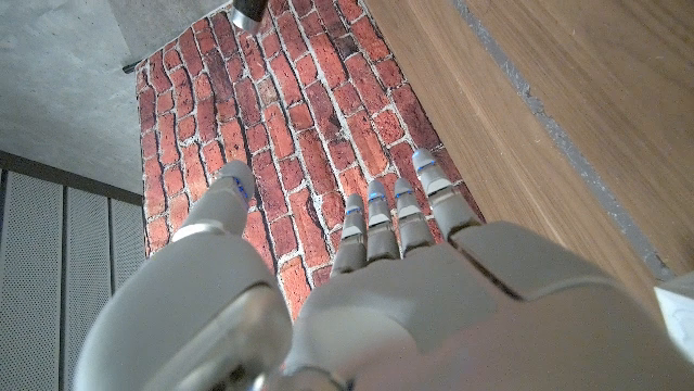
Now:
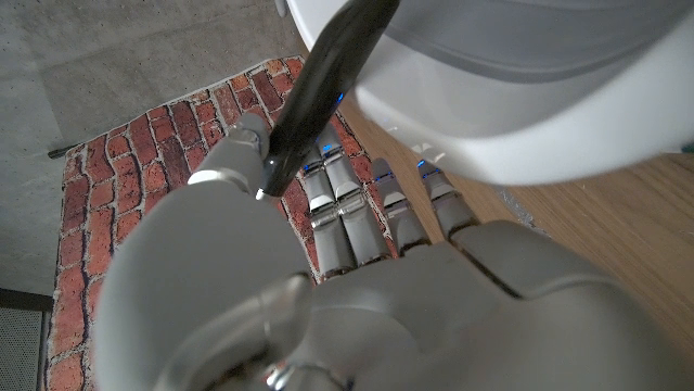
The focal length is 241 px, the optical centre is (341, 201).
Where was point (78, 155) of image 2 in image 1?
[144, 69]
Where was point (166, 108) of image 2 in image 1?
[207, 20]
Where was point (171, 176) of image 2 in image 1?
[216, 86]
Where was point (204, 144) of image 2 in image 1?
[241, 55]
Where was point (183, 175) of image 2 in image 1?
[225, 85]
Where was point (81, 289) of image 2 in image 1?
[159, 174]
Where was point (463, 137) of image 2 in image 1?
out of view
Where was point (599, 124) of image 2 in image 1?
out of view
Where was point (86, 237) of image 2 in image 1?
[157, 136]
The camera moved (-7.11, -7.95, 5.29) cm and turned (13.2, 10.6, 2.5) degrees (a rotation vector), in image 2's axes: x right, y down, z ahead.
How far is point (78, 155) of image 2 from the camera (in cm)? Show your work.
In image 1: (144, 69)
Lens distortion: small, but non-square pixels can throw off triangulation
Depth by eye ≈ 75.1 cm
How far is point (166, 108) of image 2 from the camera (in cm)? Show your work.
In image 1: (207, 20)
Lens distortion: small, but non-square pixels can throw off triangulation
Depth by eye ≈ 81.6 cm
